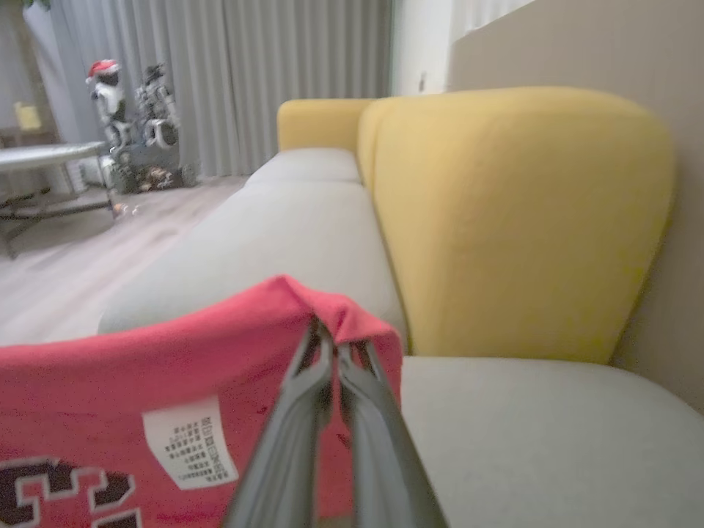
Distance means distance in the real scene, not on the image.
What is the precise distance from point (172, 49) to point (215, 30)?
0.42 metres

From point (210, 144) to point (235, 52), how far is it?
837mm

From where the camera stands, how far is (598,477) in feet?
1.01

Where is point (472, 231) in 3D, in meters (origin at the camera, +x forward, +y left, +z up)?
(0.502, -0.162, 0.043)

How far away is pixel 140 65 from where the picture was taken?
3291mm

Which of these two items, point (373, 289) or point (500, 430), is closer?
point (500, 430)

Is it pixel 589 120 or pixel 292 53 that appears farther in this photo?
pixel 292 53

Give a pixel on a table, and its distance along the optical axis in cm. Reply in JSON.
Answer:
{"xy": [11, 157], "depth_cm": 172.1}

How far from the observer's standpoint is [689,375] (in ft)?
1.49

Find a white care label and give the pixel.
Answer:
[186, 444]

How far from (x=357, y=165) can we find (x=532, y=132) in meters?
1.81

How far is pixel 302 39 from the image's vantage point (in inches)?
130.11

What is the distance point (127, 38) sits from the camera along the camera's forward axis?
10.544 feet

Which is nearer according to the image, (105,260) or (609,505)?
(609,505)

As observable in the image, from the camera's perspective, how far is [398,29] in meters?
2.99

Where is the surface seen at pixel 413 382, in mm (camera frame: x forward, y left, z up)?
(426, -73, -142)

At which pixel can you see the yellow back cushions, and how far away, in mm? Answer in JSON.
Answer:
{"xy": [509, 221], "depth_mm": 488}

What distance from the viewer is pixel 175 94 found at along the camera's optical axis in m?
3.40

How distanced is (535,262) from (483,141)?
177mm

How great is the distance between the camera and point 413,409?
1.239 feet
